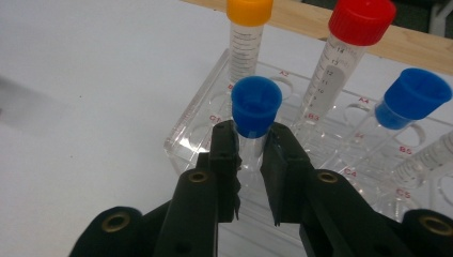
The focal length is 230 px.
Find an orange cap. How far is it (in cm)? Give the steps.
Location: (247, 12)
Edge pixels: (227, 13), (270, 13)
Size in the image = 270 − 227 = 43 px
Physical size ≈ 2.0 cm
Distance = focal length × physical size ÷ size in the image = 230 × 2.0 ÷ 43 = 10.7 cm
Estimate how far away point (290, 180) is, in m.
0.074
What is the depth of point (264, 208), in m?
0.170
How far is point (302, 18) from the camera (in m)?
0.317
